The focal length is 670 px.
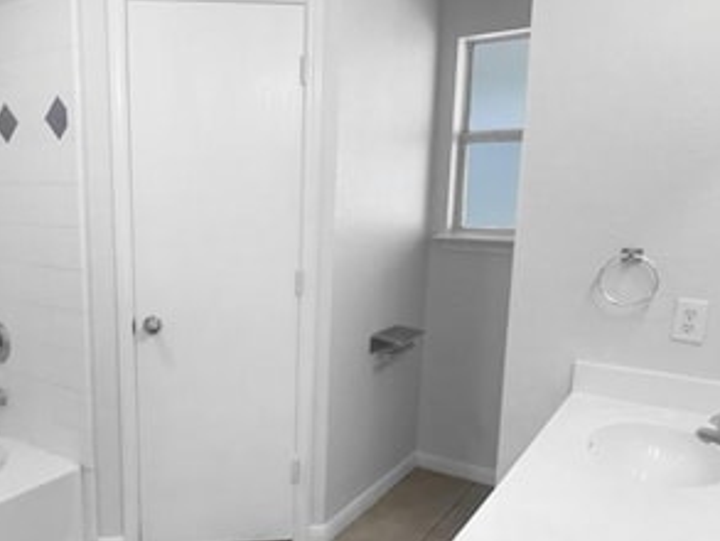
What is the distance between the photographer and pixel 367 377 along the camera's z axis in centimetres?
285

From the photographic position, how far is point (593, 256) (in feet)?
6.77

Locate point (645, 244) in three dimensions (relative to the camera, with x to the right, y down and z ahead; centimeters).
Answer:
(72, -5, 201)

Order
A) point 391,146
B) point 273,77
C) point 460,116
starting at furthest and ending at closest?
point 460,116 > point 391,146 > point 273,77

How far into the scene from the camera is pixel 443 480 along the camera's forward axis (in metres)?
3.33

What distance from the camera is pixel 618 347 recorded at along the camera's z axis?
2.05 meters

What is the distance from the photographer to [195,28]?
7.42 ft

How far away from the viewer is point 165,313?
233cm

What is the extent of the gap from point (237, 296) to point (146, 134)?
2.11 ft

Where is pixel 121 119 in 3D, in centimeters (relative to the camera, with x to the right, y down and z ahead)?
(-81, -50, 220)

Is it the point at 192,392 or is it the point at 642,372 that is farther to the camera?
the point at 192,392

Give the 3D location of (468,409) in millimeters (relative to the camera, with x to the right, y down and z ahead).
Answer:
(480, 683, 3358)

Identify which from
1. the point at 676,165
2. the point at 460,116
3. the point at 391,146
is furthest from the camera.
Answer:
the point at 460,116

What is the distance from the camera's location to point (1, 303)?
244 cm

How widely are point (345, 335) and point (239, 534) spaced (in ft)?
2.89

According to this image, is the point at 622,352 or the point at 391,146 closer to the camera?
the point at 622,352

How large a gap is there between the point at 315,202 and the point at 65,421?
48.6 inches

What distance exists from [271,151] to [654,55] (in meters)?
1.11

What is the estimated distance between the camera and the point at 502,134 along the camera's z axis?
10.8ft

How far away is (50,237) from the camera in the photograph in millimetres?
2279

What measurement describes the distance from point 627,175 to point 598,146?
111 mm

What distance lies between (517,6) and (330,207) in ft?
4.42

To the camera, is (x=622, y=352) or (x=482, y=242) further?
(x=482, y=242)
